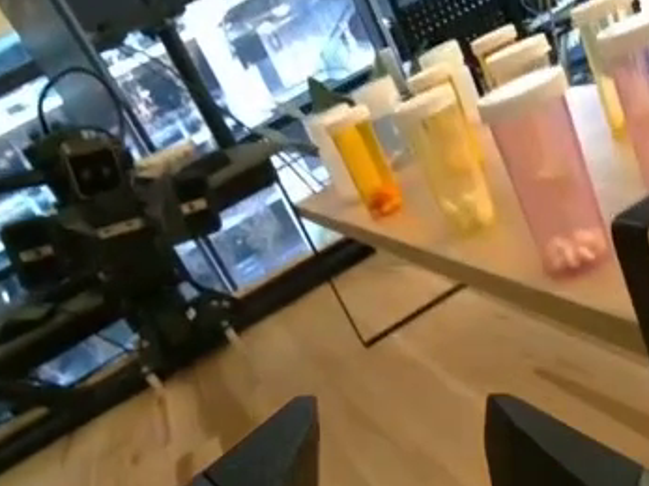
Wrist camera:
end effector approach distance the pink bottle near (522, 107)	11 centimeters
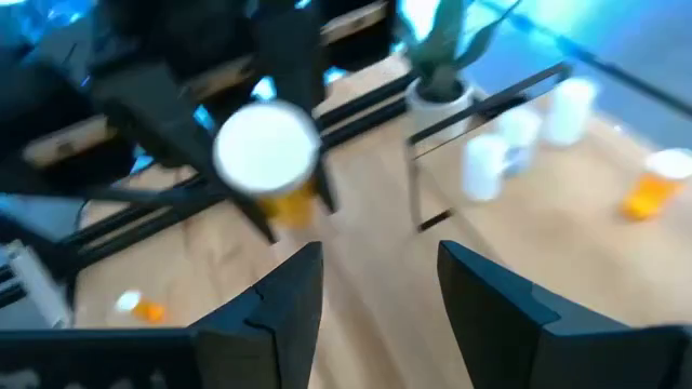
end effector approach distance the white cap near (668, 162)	15 centimeters
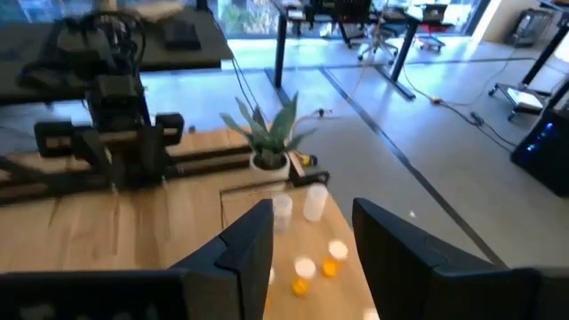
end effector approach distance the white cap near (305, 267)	20 centimeters
